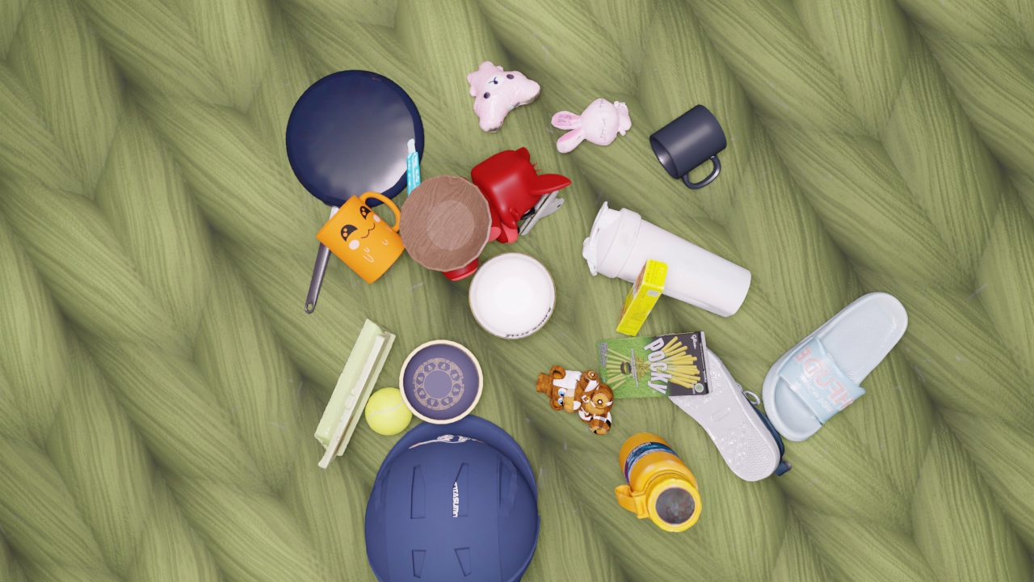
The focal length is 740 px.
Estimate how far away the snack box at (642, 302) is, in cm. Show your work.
Edges: (662, 262), (623, 334)
Actual size parallel to the image plane ~ 10.8 cm
Size in the image = sqrt((662 - 623)**2 + (334 - 262)**2) = 82 px
Depth = focal length * actual size / size in the image = 740 * 10.8 / 82 = 97.5 cm
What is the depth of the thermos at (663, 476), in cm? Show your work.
Edges: (657, 435), (657, 526)
Actual size parallel to the image plane ~ 11.5 cm
Size in the image = 526 - 435 = 91 px
Depth = focal length * actual size / size in the image = 740 * 11.5 / 91 = 93.5 cm
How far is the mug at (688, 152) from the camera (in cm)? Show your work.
Edges: (673, 120), (713, 181)
Actual size parallel to the image plane ~ 10.0 cm
Size in the image = sqrt((713 - 673)**2 + (181 - 120)**2) = 73 px
Depth = focal length * actual size / size in the image = 740 * 10.0 / 73 = 101.4 cm
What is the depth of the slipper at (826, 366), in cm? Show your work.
Edges: (768, 418), (903, 306)
Actual size parallel to the image plane ~ 23.8 cm
Size in the image = sqrt((903 - 768)**2 + (418 - 306)**2) = 175 px
Depth = focal length * actual size / size in the image = 740 * 23.8 / 175 = 100.6 cm
